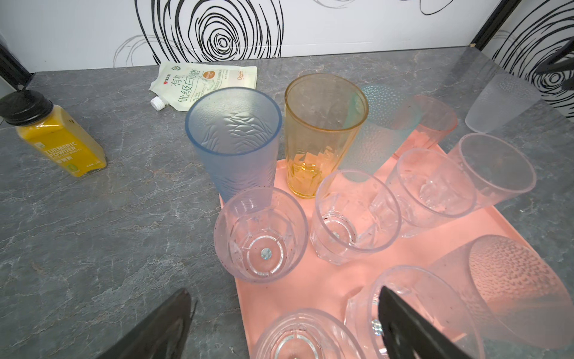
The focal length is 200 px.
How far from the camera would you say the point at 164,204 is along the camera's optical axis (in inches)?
11.25

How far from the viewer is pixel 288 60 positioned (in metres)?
0.495

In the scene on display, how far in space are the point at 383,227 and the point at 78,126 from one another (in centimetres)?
41.2

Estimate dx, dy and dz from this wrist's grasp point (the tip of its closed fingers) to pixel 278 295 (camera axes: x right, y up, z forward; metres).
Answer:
(-0.008, -0.072, 0.140)

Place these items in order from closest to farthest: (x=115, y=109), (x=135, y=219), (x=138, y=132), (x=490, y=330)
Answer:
(x=490, y=330) < (x=135, y=219) < (x=138, y=132) < (x=115, y=109)

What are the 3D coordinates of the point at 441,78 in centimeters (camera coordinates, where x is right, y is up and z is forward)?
(38.5, 23.9, 49.6)

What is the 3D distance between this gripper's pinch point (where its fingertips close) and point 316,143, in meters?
0.134

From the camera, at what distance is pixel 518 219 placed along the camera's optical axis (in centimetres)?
30.9

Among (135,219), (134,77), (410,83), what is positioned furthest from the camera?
(410,83)

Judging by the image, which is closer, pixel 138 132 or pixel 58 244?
pixel 58 244

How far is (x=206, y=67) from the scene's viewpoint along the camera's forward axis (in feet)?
1.455

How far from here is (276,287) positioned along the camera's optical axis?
0.238m

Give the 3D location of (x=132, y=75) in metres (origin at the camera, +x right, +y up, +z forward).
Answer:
(-0.329, 0.216, 0.432)

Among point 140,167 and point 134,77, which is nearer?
point 140,167

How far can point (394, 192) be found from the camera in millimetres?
227

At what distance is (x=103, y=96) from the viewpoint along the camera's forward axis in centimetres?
39.1

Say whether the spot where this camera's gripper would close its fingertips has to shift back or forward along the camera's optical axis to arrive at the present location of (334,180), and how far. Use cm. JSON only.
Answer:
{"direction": "forward", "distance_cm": 12.6}

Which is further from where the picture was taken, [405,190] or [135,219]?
[135,219]

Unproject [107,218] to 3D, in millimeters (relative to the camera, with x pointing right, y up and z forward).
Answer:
(-240, -46, 271)

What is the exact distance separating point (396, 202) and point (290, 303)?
0.512ft

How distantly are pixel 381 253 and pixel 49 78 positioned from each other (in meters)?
0.688

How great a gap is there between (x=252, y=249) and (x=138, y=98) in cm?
37.0

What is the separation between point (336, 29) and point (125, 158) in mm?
549

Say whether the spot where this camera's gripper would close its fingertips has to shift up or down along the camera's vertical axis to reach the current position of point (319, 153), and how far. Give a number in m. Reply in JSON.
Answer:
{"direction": "up", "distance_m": 0.078}

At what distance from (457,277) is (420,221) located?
0.059m

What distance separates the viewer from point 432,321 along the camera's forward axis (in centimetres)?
19.4

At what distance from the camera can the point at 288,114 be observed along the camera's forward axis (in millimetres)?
189
